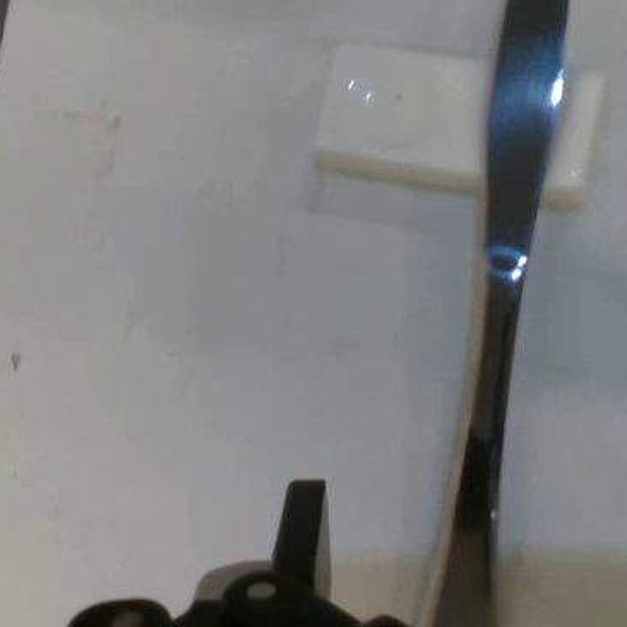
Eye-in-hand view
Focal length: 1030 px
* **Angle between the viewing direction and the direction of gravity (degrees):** 20°
